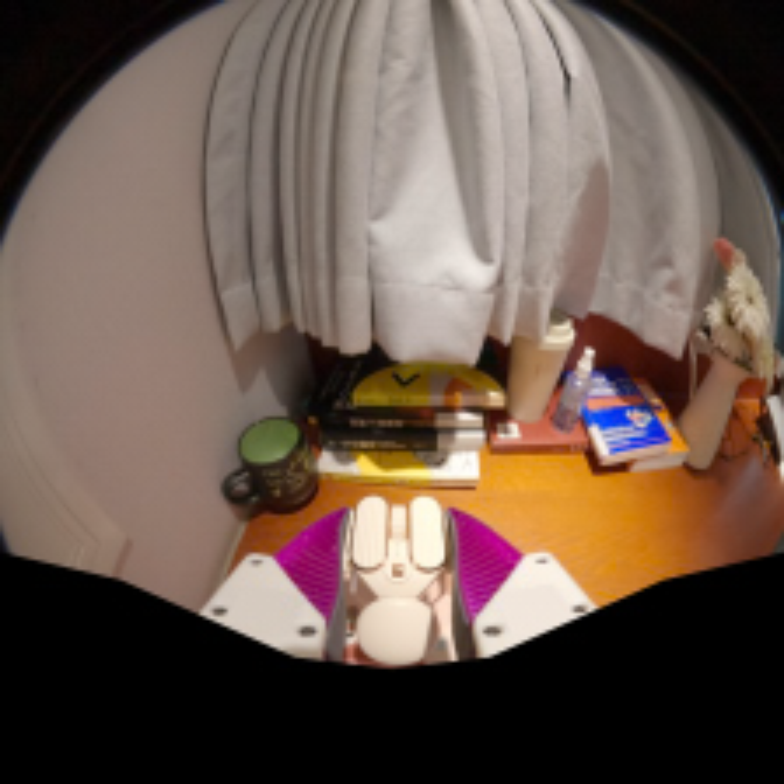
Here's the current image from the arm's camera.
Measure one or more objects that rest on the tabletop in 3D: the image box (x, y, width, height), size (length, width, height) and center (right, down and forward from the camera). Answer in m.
- black mug: [220, 416, 98, 95], [0.114, 0.077, 0.099], [-0.147, 0.102, 0.353] m

